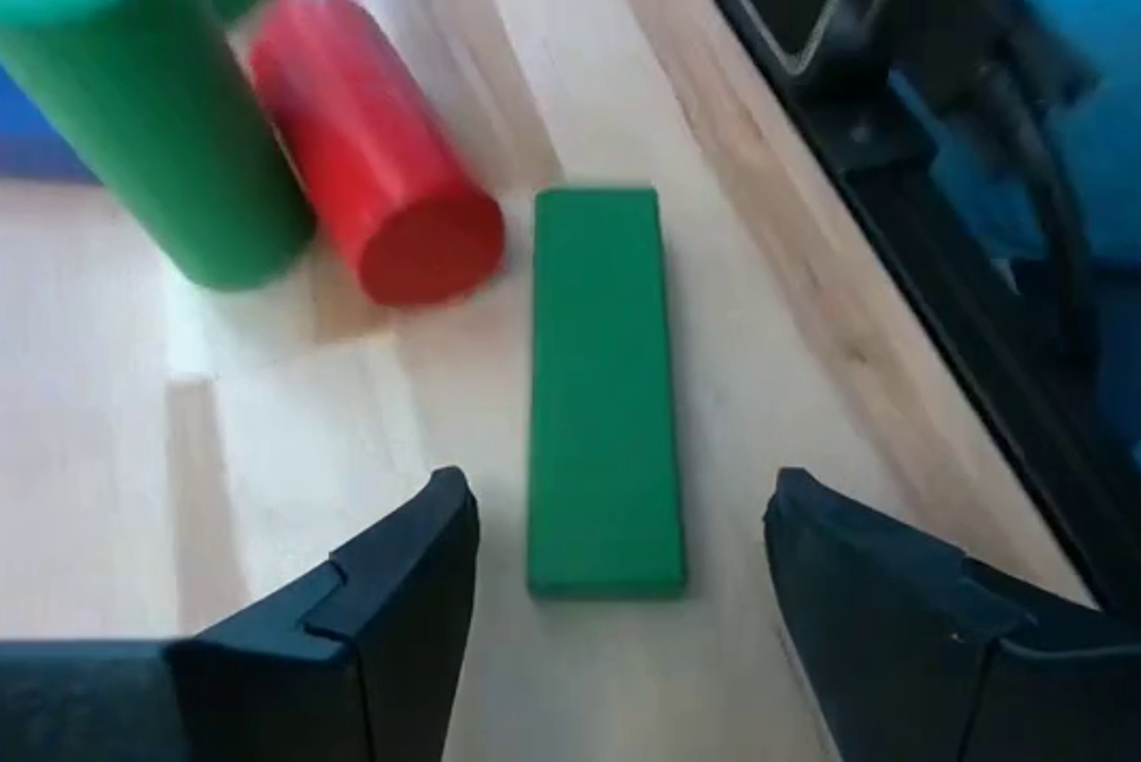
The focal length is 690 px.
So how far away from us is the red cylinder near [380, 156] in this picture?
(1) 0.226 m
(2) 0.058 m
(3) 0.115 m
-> 3
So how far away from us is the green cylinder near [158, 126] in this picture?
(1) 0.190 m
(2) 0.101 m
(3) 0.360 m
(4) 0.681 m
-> 2
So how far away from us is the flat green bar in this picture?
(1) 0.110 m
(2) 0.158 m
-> 1
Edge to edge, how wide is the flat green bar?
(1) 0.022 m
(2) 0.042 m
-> 1
